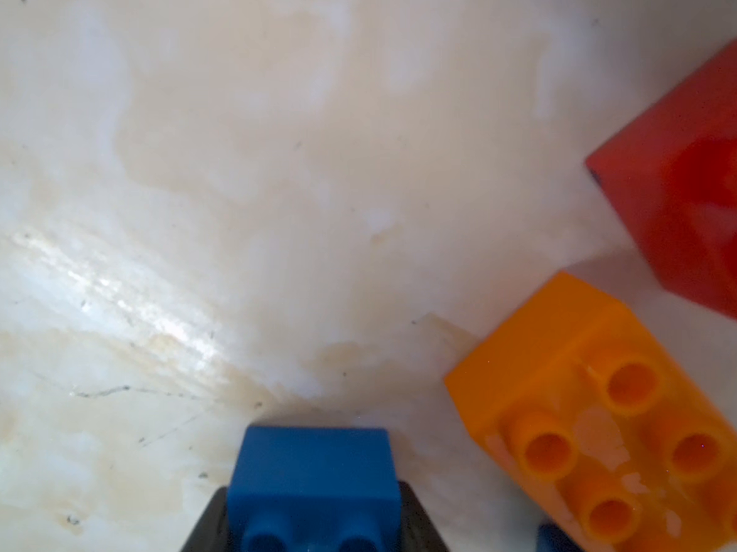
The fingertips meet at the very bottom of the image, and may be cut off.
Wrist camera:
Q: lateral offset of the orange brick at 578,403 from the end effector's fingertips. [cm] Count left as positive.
-4.3
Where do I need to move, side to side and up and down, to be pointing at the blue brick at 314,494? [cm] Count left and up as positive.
0.1, 2.0
